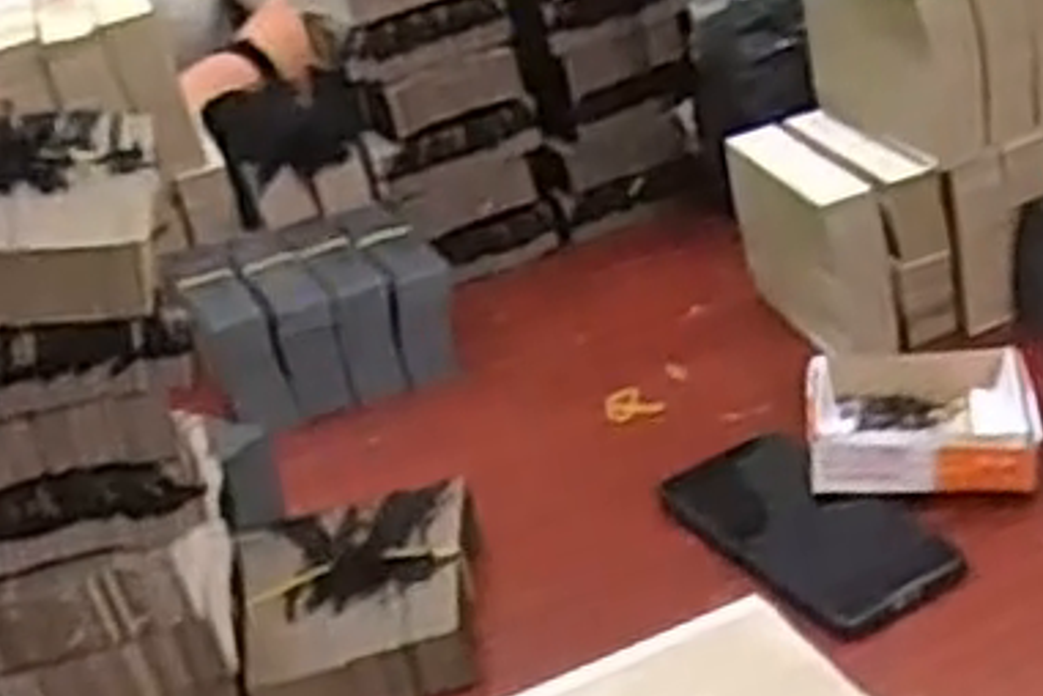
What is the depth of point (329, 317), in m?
0.99
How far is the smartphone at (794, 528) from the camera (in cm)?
79.8
